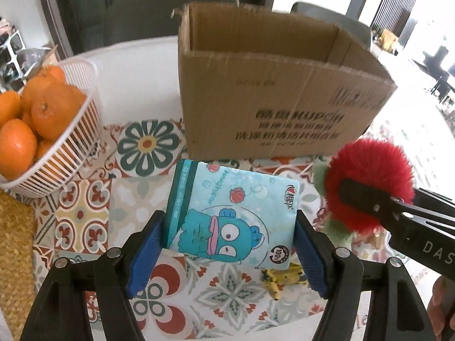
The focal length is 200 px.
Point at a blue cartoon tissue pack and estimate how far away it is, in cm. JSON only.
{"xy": [230, 215], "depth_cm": 9.9}
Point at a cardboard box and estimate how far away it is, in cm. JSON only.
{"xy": [268, 83], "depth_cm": 14.6}
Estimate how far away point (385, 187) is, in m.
0.10
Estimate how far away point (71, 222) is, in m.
0.19
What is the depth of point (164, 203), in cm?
22.2
